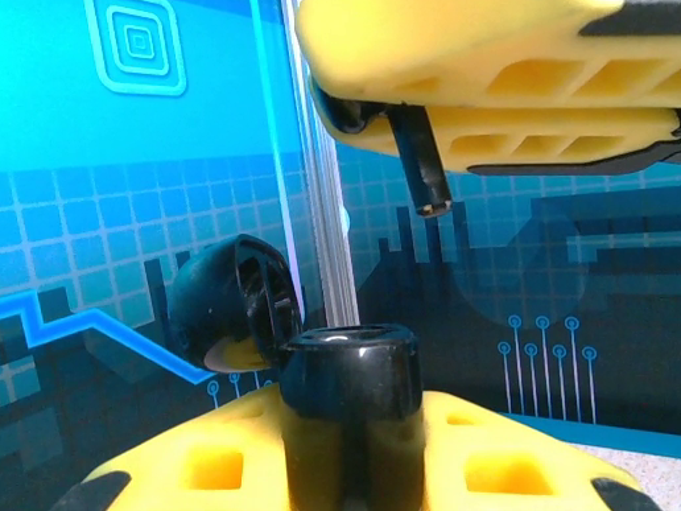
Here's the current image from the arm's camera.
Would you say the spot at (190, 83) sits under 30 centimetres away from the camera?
Nope.
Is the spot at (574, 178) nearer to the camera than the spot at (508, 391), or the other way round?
The spot at (574, 178).
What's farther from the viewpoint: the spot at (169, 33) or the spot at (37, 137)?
The spot at (169, 33).
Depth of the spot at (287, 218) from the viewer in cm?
75.8 centimetres.
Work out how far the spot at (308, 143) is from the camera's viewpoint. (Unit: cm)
78.1 centimetres.
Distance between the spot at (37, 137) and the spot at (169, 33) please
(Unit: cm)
21.1 centimetres.
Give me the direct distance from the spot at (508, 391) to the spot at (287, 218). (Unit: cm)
40.1 centimetres.
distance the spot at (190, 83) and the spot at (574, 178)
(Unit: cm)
48.4 centimetres.
